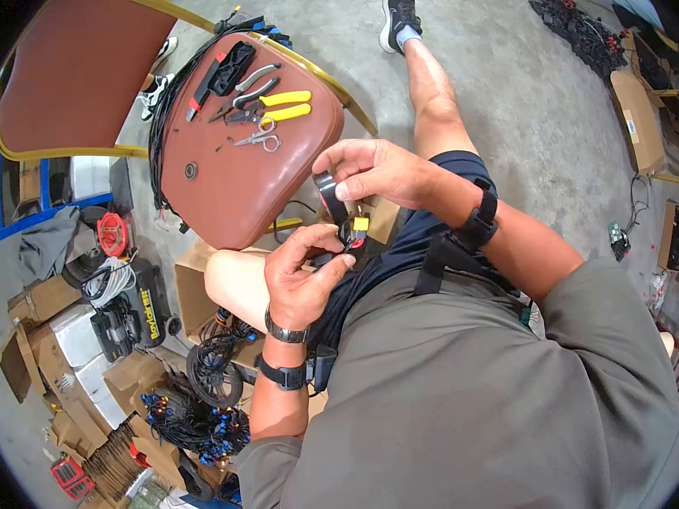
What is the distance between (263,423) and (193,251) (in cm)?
66.3

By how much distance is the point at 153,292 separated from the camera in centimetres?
113.6

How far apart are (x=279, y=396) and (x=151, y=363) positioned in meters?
1.56

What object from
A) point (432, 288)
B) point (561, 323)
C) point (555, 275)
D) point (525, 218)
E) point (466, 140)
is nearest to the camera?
point (561, 323)

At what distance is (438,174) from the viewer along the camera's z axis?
0.26 metres

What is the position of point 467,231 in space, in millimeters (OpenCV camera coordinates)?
(148, -27, 277)

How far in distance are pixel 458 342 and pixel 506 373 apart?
0.06 m

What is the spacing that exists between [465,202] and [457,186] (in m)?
0.02

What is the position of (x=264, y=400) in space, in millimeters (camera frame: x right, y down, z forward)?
(-105, 200, 308)

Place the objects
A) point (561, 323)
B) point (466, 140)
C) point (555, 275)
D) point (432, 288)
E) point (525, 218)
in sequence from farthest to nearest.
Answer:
point (466, 140), point (432, 288), point (525, 218), point (555, 275), point (561, 323)

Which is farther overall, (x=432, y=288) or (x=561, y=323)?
(x=432, y=288)

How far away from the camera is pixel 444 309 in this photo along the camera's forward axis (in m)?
0.27

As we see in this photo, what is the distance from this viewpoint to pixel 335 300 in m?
0.47

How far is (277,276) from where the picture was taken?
26.4 centimetres

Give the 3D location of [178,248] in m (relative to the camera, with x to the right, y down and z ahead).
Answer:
(-0.797, -0.031, 1.117)

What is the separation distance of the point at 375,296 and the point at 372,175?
0.18 meters

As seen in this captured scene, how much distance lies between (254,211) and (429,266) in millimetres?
306

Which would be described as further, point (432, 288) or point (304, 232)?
point (432, 288)

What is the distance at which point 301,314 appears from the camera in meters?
0.28

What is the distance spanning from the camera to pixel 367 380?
0.801ft

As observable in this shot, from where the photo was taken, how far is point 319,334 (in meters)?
0.45

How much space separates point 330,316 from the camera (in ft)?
1.50
